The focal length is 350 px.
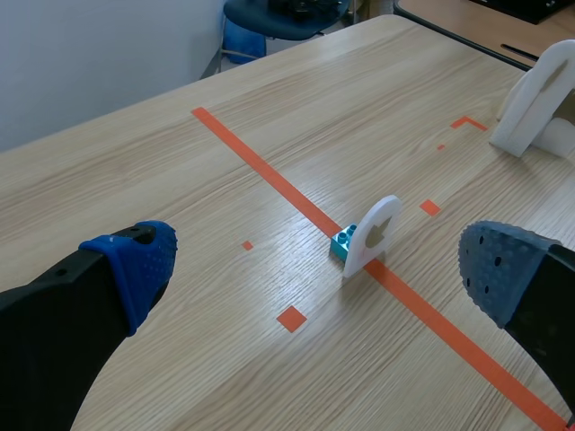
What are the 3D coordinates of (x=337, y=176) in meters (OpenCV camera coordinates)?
(0.057, -0.057, 0.434)

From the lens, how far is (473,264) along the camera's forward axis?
0.102 m

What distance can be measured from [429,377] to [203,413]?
7.28 inches

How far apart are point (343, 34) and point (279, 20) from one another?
34.54 inches

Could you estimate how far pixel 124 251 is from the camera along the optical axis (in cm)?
8.6

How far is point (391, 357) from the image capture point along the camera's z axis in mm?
301

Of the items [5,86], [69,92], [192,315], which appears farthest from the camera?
[69,92]

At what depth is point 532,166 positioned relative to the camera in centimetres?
47.0

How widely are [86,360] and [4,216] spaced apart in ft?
1.270

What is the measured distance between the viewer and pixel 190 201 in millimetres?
395

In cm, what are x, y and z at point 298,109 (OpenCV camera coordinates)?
(1.2, -16.6, 51.6)

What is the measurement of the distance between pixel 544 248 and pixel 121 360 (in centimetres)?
30.5

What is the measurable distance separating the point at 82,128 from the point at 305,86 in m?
0.326

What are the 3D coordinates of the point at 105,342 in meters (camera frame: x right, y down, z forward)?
(-0.044, 0.029, 0.083)

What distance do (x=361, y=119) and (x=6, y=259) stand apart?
1.485 feet

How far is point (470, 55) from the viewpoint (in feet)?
2.153

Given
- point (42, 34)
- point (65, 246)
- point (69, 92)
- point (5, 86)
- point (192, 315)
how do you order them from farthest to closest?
point (69, 92) > point (42, 34) > point (5, 86) > point (65, 246) > point (192, 315)

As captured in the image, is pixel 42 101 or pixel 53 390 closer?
pixel 53 390

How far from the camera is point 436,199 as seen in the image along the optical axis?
420 mm

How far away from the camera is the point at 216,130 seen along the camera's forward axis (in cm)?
47.5

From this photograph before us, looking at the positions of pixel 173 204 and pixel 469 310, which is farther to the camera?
pixel 173 204

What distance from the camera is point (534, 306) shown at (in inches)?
3.23

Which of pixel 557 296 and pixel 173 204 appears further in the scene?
pixel 173 204
